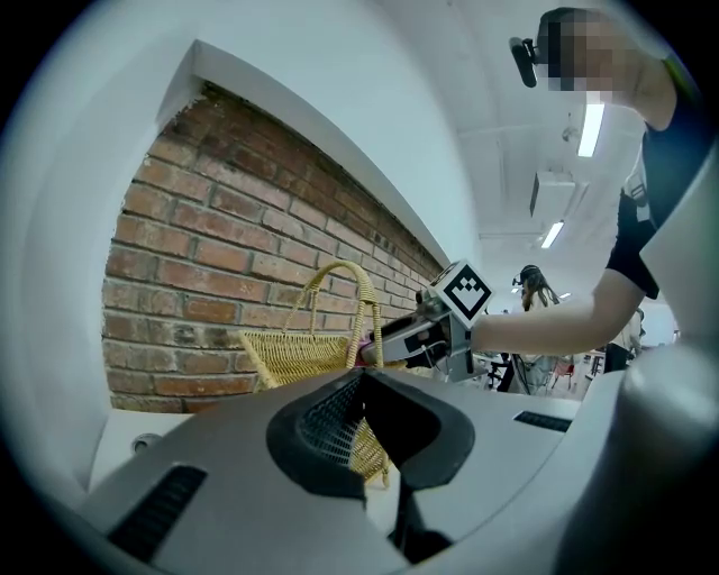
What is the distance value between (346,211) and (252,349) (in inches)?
20.14

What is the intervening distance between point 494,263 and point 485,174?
8.502ft

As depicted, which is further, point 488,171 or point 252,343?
point 488,171

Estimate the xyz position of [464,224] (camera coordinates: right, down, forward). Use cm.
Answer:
(105.6, -64.3, 152.4)

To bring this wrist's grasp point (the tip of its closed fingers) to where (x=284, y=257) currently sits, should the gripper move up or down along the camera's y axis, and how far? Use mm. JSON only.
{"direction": "up", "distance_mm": 127}

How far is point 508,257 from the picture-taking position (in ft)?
11.08

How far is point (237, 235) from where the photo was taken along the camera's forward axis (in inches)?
12.40

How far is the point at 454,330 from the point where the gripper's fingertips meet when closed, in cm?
13.0

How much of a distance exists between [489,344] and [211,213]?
553mm

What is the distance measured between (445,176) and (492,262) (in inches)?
152.81

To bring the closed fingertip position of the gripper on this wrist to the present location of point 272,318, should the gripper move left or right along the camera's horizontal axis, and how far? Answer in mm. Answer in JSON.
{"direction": "left", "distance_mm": 228}

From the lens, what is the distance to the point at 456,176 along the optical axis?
4.055 feet

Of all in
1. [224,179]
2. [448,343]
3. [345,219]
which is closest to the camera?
[448,343]

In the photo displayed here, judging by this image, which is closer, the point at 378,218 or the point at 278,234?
the point at 278,234

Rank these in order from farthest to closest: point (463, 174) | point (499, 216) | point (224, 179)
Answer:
1. point (499, 216)
2. point (463, 174)
3. point (224, 179)

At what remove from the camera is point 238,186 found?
298mm

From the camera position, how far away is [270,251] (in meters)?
0.38

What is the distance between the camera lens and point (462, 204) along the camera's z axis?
1443mm

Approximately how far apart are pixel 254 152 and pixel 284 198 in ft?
0.46

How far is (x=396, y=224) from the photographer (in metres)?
0.78

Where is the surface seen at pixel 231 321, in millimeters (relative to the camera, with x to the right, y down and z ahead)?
(-284, 77, 318)

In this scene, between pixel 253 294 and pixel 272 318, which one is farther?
pixel 272 318

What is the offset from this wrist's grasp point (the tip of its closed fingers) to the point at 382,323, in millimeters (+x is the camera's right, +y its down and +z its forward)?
(91, 118, 657)

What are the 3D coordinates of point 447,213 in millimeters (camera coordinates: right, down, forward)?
(569, -480, 997)

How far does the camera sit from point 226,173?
0.888ft

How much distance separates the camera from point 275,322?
1.311 ft

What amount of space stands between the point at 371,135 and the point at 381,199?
9.02 inches
